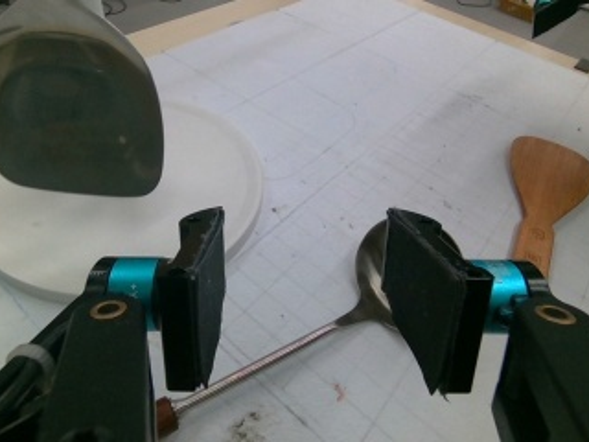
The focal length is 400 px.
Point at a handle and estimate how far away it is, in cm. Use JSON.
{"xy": [534, 245], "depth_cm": 29.6}
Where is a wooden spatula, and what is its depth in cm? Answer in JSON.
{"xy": [553, 174], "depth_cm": 35.9}
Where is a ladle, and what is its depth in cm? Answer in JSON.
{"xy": [370, 310], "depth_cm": 25.3}
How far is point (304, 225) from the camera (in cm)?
29.8
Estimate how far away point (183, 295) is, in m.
0.074
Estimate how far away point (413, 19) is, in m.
0.585
